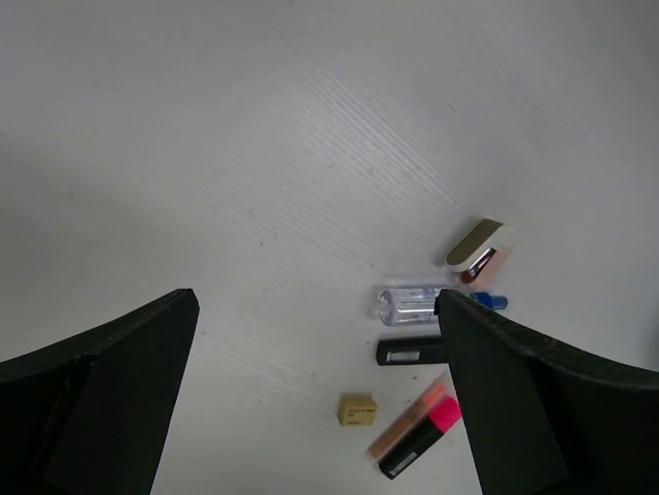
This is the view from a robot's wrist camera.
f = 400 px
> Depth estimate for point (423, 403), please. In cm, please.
41.1 centimetres.
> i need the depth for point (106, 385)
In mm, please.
91 millimetres.
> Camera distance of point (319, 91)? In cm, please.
29.4 centimetres.
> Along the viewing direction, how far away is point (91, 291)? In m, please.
0.279 metres.
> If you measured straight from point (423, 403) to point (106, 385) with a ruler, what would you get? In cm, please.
37.3 centimetres.
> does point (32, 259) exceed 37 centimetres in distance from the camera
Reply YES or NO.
NO.
